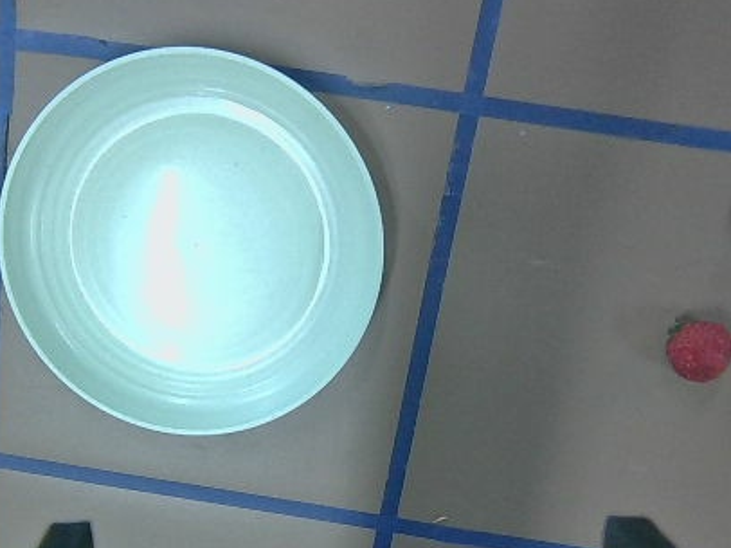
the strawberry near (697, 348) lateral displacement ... right by 19 cm
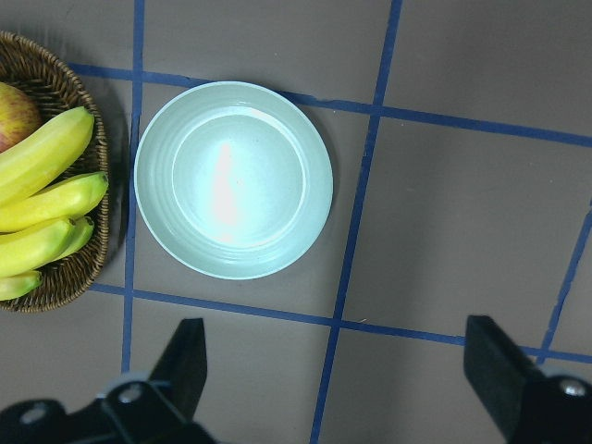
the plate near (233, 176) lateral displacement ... left by 9 cm
